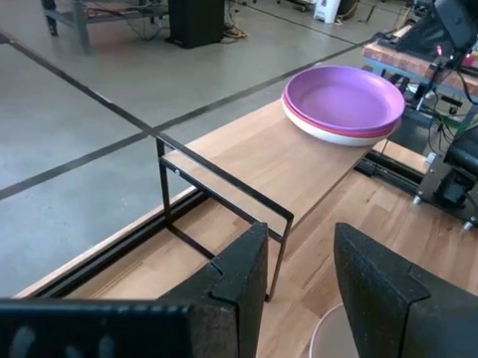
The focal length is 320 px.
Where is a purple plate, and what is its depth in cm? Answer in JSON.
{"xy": [344, 97], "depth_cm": 58.6}
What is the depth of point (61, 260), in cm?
138.8
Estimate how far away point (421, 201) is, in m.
0.685
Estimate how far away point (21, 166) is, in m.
1.781
